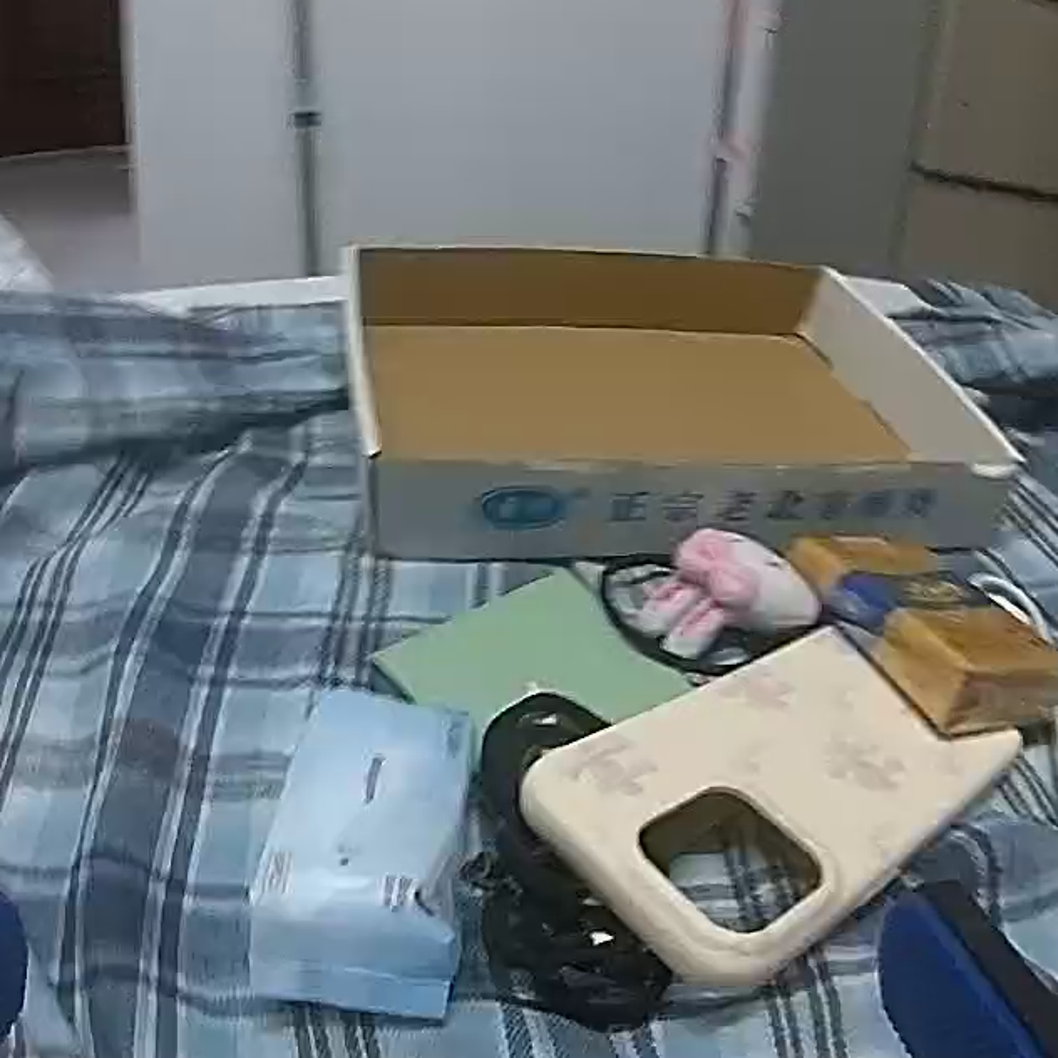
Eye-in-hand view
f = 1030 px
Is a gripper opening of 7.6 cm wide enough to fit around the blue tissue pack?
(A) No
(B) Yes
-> B
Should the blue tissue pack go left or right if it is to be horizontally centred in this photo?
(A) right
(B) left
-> A
